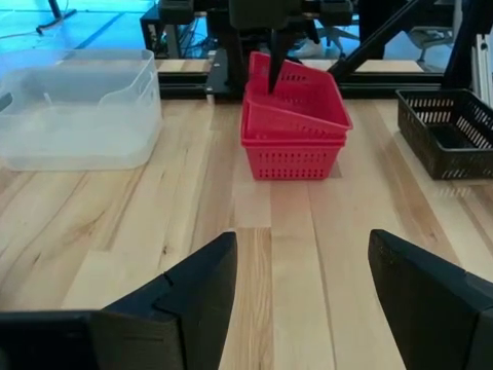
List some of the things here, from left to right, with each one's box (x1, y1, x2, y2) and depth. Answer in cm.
red plastic basket: [240, 102, 345, 180], 37.1 cm
red plastic basket: [244, 52, 352, 139], 47.6 cm

